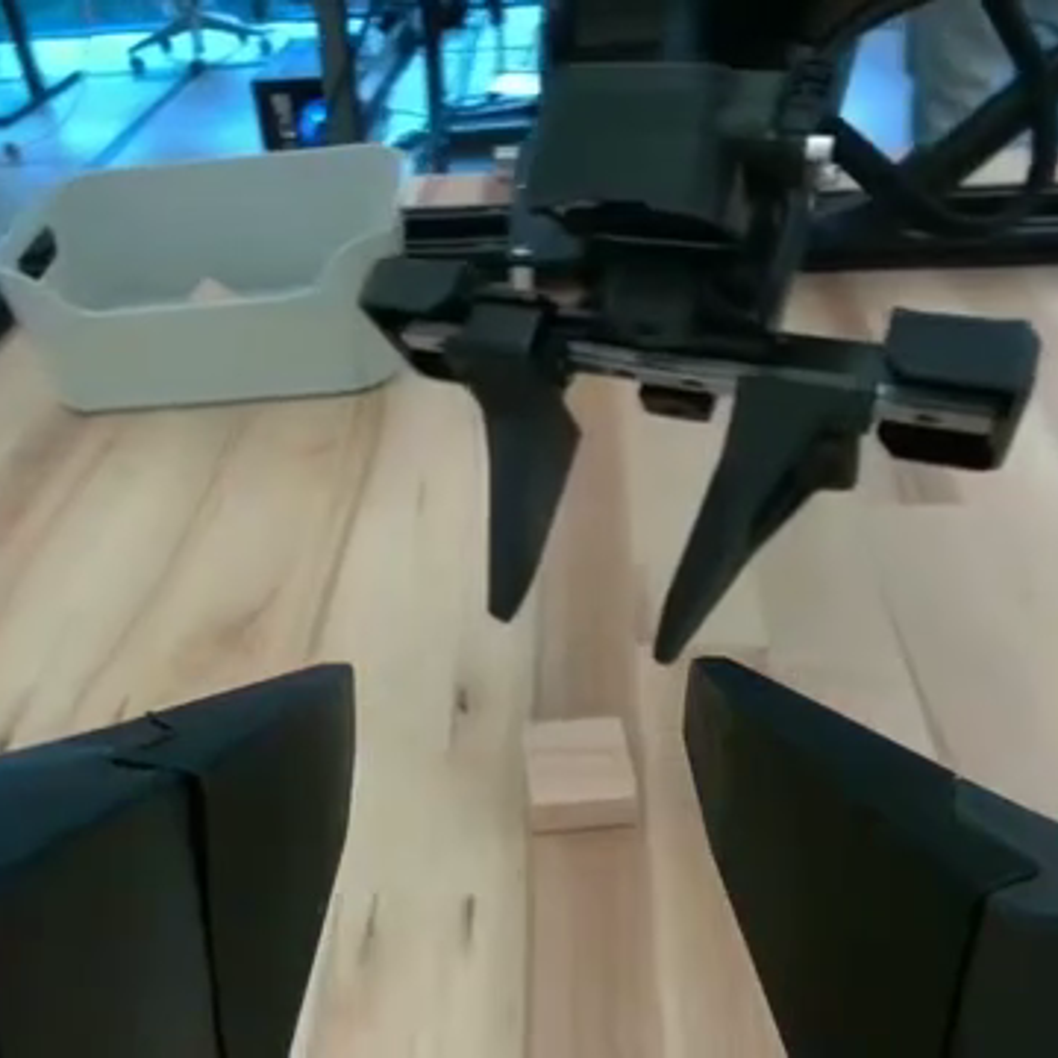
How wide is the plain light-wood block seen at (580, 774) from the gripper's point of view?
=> 3.1 cm
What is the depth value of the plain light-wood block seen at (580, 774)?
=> 27.7 cm
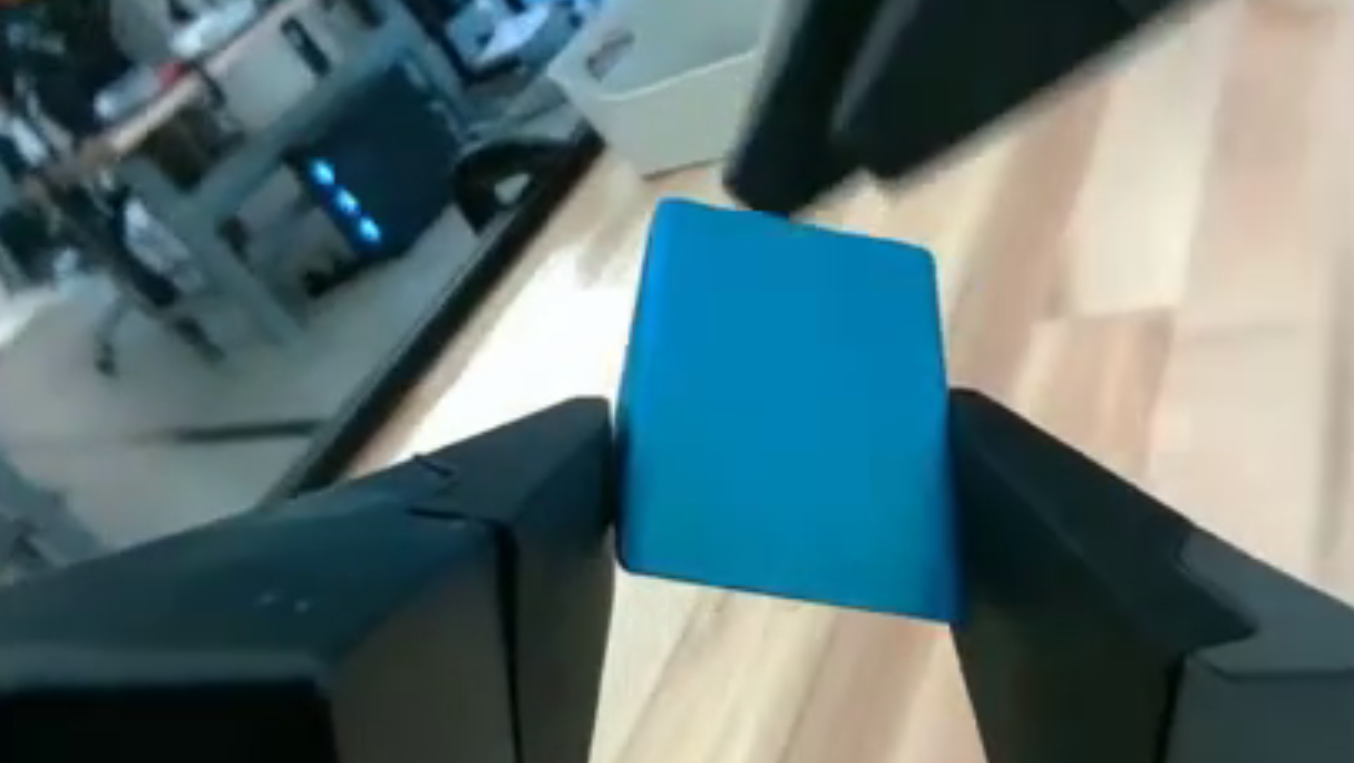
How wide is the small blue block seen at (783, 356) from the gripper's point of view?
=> 2.9 cm
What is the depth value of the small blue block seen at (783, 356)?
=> 10.0 cm
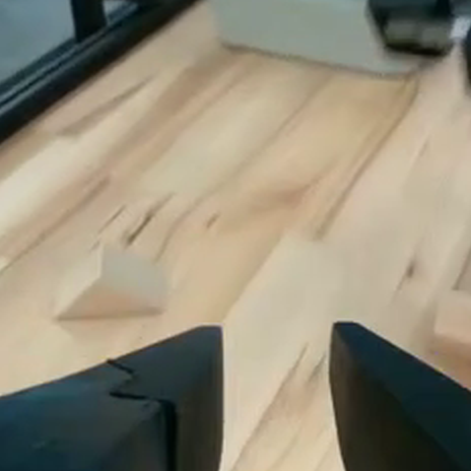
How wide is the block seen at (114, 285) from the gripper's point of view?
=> 3.7 cm
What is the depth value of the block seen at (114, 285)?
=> 33.2 cm
